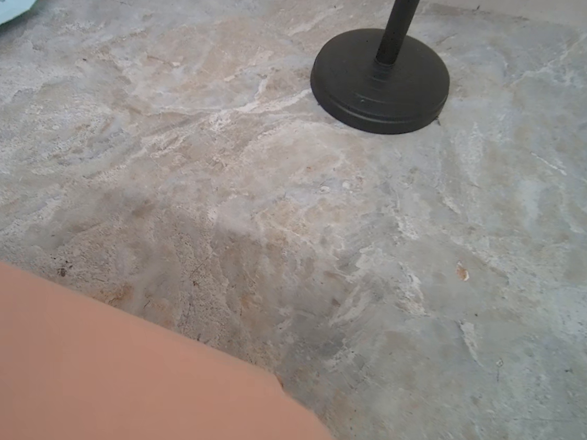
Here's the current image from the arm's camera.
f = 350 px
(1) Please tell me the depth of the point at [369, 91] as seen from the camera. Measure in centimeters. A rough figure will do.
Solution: 31
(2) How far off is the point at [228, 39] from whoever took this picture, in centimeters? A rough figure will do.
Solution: 36
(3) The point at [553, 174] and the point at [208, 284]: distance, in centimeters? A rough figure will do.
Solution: 27
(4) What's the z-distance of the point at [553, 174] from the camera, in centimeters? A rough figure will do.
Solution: 31
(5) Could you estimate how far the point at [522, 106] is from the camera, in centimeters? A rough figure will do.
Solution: 35
